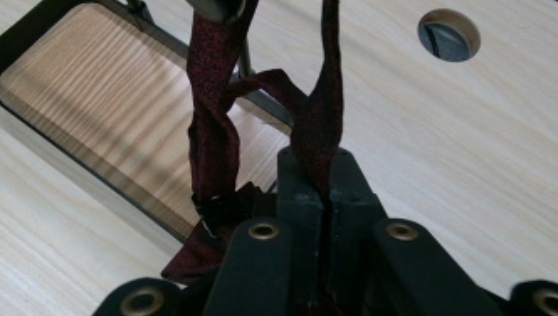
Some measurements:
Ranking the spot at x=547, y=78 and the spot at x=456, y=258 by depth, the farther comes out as the spot at x=547, y=78.
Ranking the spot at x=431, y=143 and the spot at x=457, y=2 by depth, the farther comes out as the spot at x=457, y=2.
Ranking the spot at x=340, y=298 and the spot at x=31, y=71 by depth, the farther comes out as the spot at x=31, y=71.
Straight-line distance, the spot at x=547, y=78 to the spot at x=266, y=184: 225 mm.
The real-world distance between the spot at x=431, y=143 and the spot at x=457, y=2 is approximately 127 mm.
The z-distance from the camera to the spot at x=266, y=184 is 233 mm.
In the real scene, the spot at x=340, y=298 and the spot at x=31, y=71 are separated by 261 mm, point to point.
